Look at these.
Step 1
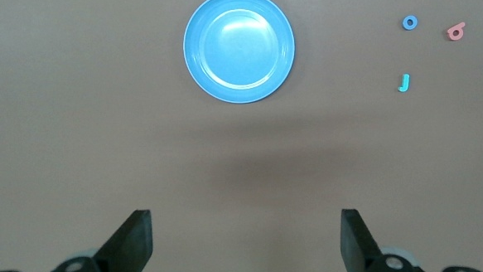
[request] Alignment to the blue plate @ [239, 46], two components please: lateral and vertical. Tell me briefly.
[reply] Approximately 42 millimetres left and 112 millimetres up.
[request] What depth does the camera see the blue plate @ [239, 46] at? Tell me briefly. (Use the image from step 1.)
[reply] Its depth is about 584 millimetres.
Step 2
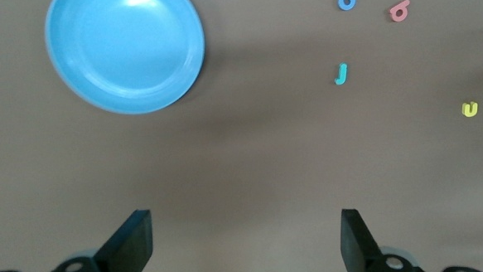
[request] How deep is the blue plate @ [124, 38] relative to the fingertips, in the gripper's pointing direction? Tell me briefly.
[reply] It's 283 millimetres.
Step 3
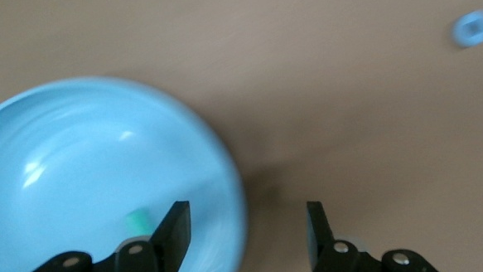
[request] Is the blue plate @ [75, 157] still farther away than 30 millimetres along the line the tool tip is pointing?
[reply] Yes.
